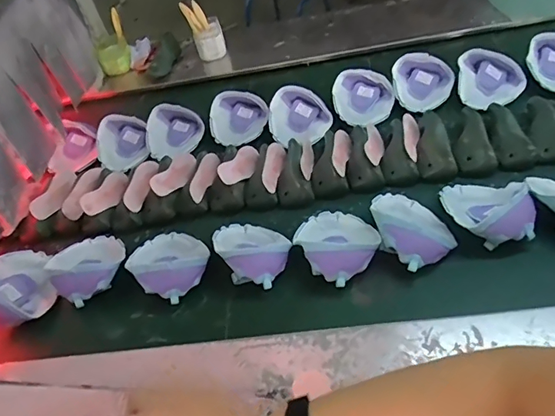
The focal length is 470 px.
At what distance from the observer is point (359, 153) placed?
0.932 m

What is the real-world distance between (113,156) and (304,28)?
686mm

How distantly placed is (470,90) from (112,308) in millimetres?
876

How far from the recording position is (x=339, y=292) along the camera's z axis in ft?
2.403

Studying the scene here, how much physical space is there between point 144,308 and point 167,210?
217 millimetres

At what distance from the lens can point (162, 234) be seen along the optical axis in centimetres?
89.7

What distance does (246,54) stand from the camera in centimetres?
138.2

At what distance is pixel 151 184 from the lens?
915mm

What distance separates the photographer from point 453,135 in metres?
0.939

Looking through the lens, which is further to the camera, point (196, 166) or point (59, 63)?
point (59, 63)

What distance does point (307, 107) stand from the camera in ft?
3.531

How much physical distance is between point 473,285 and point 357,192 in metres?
0.265

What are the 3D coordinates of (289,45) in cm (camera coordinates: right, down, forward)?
(3.4, -45.8, 131.2)

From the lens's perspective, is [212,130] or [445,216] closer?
[445,216]

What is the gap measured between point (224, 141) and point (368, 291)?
0.509 meters

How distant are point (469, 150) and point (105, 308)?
72.7 cm

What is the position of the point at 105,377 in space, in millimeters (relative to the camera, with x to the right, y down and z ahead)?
(-259, 255, 701)

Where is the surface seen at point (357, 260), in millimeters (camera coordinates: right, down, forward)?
(125, 82, 727)

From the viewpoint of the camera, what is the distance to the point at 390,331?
66.8 cm

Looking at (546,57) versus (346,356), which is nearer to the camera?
(346,356)

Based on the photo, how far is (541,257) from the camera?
0.747 meters

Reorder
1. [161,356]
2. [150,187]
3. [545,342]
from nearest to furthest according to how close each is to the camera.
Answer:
[545,342]
[161,356]
[150,187]

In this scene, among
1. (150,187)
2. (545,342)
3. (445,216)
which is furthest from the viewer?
(150,187)
